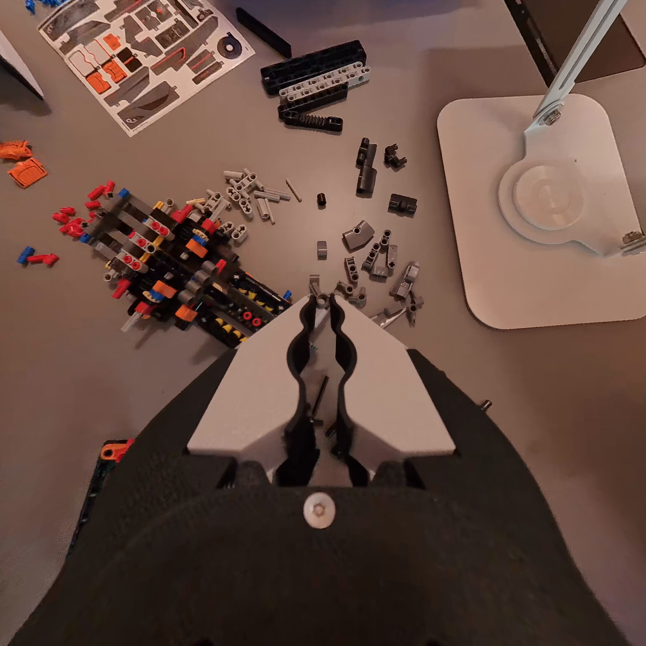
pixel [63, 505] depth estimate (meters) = 0.200
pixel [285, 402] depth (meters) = 0.075
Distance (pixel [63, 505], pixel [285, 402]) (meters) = 0.248
